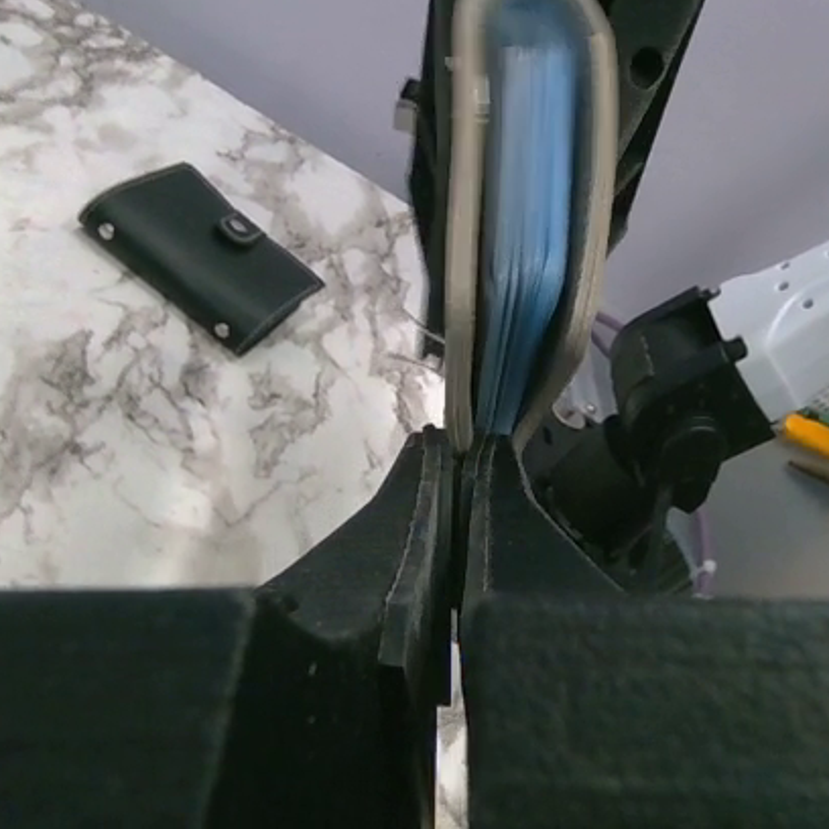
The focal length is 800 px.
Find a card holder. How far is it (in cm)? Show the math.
Location: (165, 224)
Opposite edges: (121, 184), (279, 323)
Apparent size = √((279 − 121)² + (323 − 184)²) = 210 px
Real size ≈ 10.5 cm
Distance from the camera = focal length × real size / apparent size = 800 × 10.5 / 210 = 40.0 cm
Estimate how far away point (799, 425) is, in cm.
80.0
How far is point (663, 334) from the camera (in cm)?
42.0
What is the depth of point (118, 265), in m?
0.39
